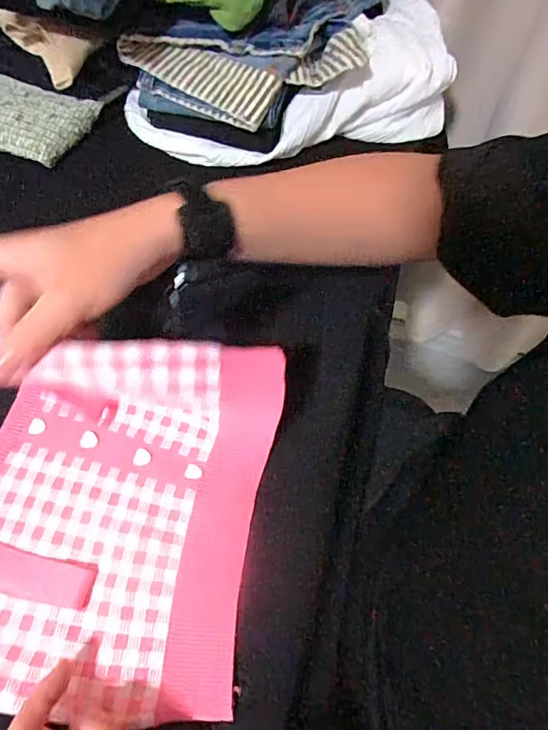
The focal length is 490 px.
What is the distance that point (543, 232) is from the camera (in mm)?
347

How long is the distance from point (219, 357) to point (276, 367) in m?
0.04

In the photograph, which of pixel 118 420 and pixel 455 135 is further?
pixel 455 135

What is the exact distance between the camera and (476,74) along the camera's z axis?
0.66 m

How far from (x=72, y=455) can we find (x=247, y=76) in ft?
1.33

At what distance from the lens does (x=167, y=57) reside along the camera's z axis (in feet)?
1.59

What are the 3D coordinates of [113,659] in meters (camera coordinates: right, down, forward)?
(-0.101, 0.180, 0.312)

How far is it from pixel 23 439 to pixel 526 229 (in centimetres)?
40.1

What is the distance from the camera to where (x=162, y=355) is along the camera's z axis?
0.977 ft

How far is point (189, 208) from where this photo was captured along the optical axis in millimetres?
282

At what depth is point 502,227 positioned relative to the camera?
35.6cm

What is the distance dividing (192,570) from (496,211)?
0.32 meters

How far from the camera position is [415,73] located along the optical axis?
54.8cm

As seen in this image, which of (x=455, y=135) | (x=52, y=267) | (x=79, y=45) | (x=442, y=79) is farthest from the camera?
(x=455, y=135)

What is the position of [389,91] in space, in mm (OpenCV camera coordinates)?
(128, -310, 537)

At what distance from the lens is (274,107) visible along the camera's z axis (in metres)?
0.49

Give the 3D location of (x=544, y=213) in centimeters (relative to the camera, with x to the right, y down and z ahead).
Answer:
(17.8, -10.3, 33.9)

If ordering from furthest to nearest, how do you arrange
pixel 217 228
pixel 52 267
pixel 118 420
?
pixel 118 420, pixel 217 228, pixel 52 267

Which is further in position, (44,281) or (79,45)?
(79,45)

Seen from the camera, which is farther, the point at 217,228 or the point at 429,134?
the point at 429,134

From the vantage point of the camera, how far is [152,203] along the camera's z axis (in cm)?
28.7

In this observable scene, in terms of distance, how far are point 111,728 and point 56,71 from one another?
0.57m

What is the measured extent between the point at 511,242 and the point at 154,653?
1.192 feet
